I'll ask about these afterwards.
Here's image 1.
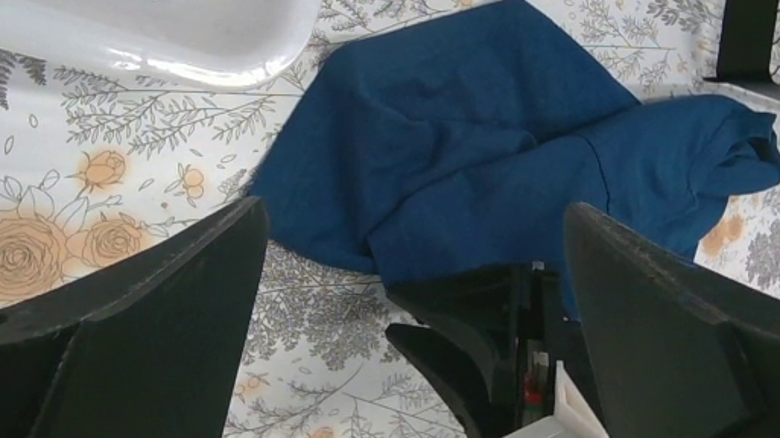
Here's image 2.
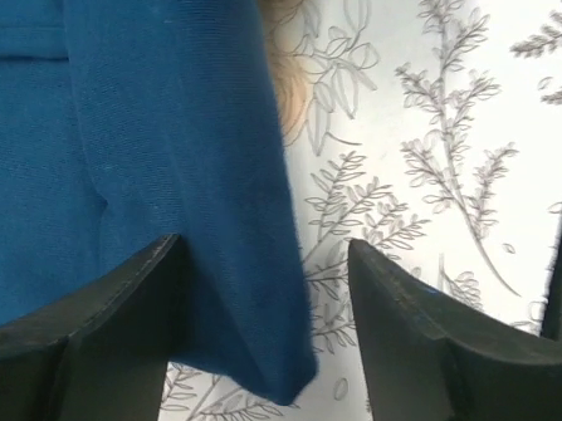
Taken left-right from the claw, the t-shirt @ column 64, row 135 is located 68 millimeters left.
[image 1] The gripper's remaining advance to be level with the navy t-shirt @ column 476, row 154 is 177 millimeters.
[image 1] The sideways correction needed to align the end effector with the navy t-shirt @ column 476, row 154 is 41 millimeters right.
